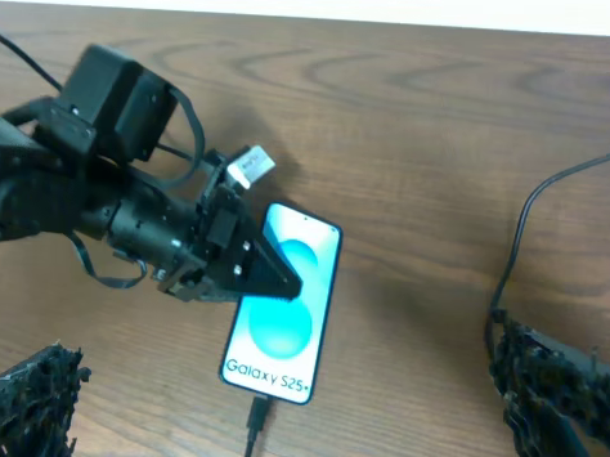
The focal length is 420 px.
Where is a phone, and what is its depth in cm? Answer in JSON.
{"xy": [278, 328], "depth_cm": 34.2}
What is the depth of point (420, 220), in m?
0.392
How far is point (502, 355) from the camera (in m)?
0.092
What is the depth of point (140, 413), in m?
0.334
